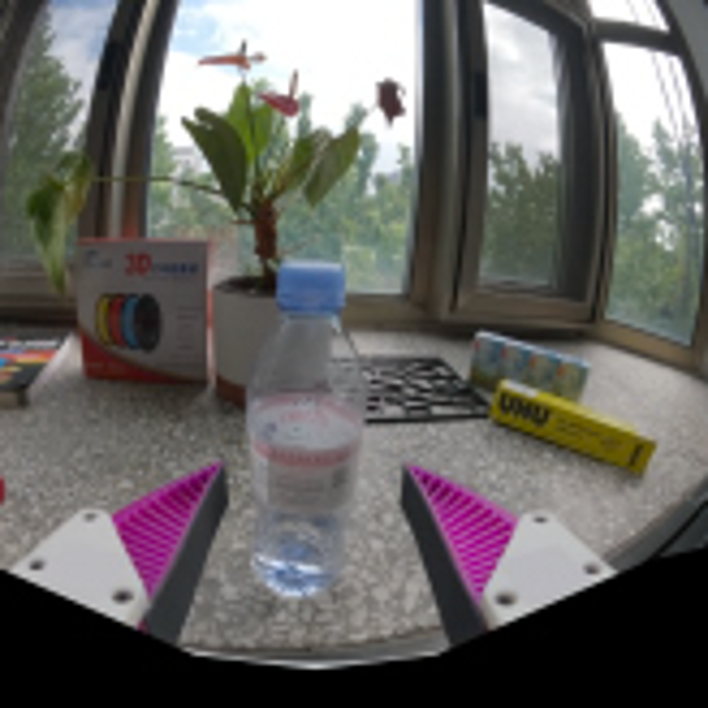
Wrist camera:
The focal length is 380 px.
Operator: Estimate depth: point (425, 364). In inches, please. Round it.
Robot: About 27 inches
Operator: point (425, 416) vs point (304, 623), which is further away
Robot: Point (425, 416)
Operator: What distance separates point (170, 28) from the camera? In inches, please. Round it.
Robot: About 22 inches
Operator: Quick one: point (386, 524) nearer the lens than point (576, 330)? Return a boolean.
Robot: True
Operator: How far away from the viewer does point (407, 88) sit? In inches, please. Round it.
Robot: About 30 inches
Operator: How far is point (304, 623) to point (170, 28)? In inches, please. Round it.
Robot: About 43 inches
